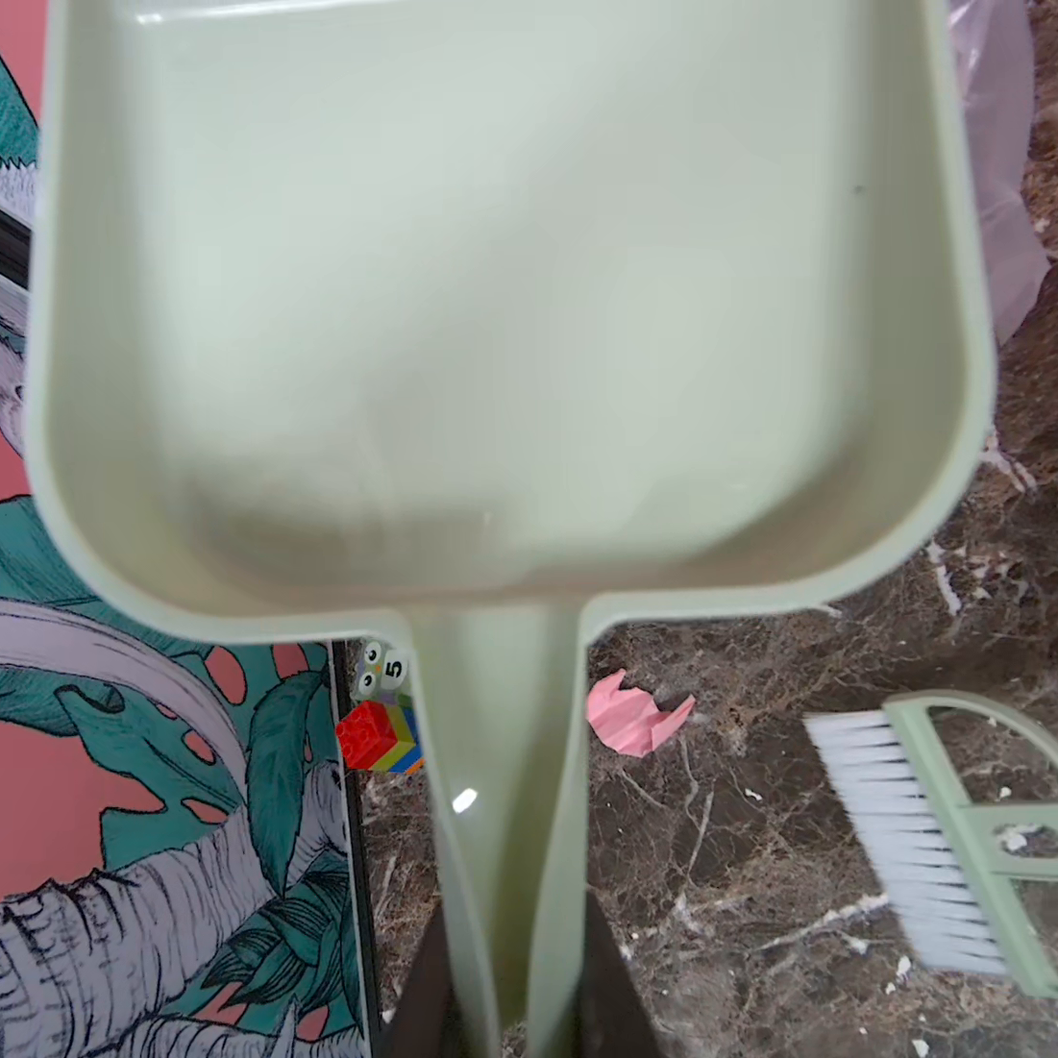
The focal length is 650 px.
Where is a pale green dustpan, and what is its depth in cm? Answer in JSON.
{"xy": [490, 299], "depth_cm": 10.4}
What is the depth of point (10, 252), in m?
0.497
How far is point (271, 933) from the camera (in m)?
0.468
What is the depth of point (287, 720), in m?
0.561
